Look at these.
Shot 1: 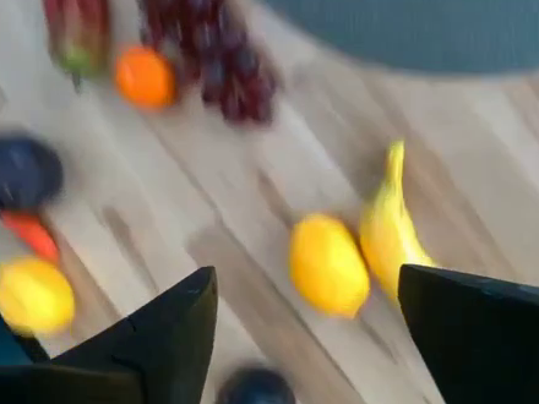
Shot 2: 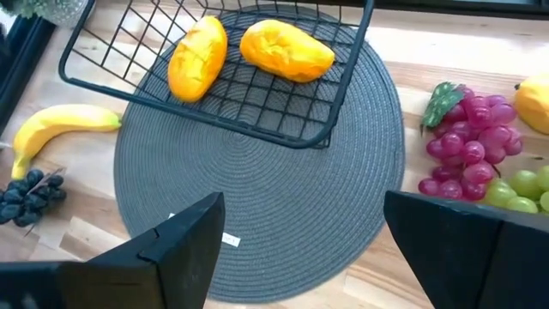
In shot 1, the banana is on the right.
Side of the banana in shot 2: left.
